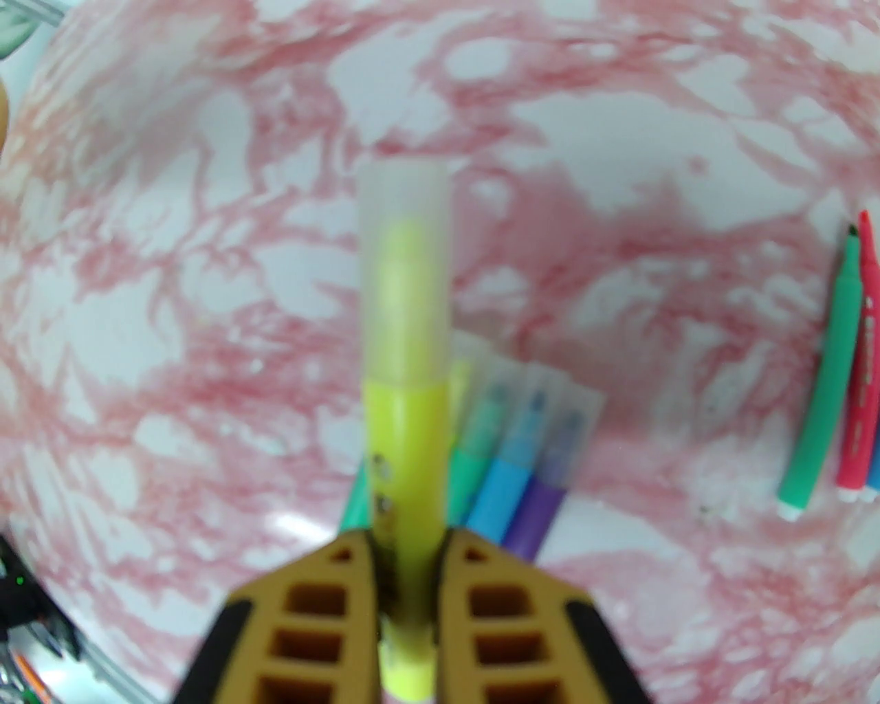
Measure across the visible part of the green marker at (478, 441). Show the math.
Real span ≈ 1.2 cm
Opposite edges: (462, 435), (495, 448)
Apparent span = √((495 - 462)² + (448 - 435)²) = 35 px
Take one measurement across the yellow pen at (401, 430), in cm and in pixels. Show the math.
Real span ≈ 1.4 cm
Opposite edges: (367, 431), (449, 429)
Apparent span = √((449 - 367)² + (431 - 429)²) = 82 px
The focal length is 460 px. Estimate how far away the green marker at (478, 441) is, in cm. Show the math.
Depth = focal length · real span / apparent span = 460 · 1.2 / 35 = 15.8 cm
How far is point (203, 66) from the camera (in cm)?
22.7
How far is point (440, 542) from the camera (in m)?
0.080
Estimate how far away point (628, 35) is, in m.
0.152
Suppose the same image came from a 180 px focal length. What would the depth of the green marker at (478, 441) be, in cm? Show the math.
Depth = focal length · real span / apparent span = 180 · 1.2 / 35 = 6.2 cm
